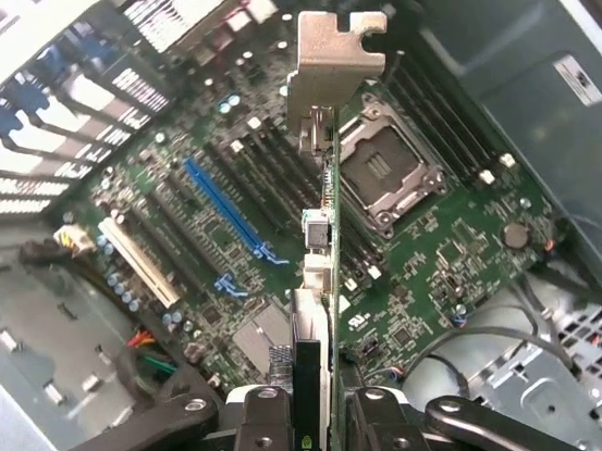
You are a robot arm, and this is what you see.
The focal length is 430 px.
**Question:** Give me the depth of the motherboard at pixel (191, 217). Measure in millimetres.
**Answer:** around 349 millimetres

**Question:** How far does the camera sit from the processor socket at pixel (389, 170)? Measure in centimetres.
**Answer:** around 34.4 centimetres

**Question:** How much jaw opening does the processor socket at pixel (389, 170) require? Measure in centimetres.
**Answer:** around 7.3 centimetres

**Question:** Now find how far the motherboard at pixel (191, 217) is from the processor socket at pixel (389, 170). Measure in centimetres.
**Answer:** around 16.5 centimetres

